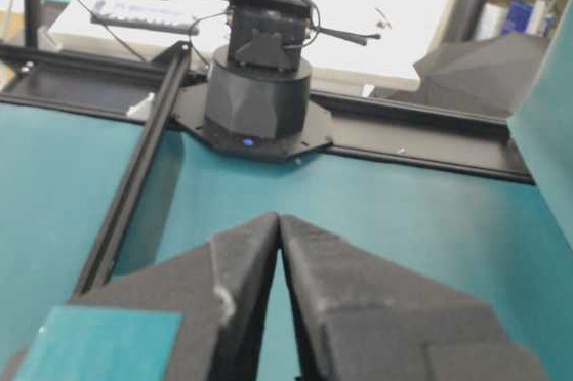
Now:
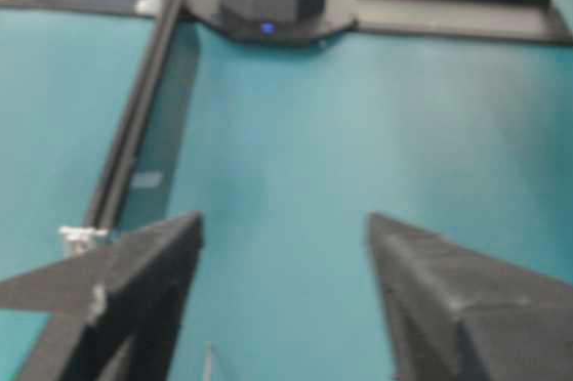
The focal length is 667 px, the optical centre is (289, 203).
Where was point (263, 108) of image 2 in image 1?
[239, 218]
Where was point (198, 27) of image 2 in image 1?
[183, 135]
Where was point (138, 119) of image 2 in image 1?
[121, 221]
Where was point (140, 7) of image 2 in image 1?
[131, 112]
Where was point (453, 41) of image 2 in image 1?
[419, 169]
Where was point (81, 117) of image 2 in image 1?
[65, 213]
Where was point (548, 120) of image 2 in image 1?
[502, 250]
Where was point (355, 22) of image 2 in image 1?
[330, 143]
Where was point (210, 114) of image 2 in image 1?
[188, 220]
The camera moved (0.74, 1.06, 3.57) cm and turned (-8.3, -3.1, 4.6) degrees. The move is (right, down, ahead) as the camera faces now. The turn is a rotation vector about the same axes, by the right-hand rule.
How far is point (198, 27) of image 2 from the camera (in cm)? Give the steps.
Same point in image 1: (183, 135)
Lens distortion: small
Corrected for the turn = (183, 135) rotated by (8.3, 3.1, -4.6) degrees = (208, 44)
Parallax in y = 44 − 27 = 17 px
Pixels from centre = 44 − 203 = -159 px
Depth = (focal length × move down − pixels from centre × move ahead) / parallax = (667 × 1.06 − (-159) × 3.57) / 17 = (707.02 − (-567.63)) / 17 = 1274.65 / 17 = 75.0 cm
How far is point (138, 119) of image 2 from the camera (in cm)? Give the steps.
Same point in image 1: (121, 221)
Lens distortion: small
Corrected for the turn = (121, 221) rotated by (8.3, 3.1, -4.6) degrees = (156, 136)
Parallax in x = 156 − 138 = 18 px
Pixels from centre = 156 − 289 = -133 px
Depth = (focal length × move right − pixels from centre × move ahead) / parallax = (667 × 0.74 − (-133) × 3.57) / 18 = (493.58 − (-474.81)) / 18 = 968.39 / 18 = 53.8 cm
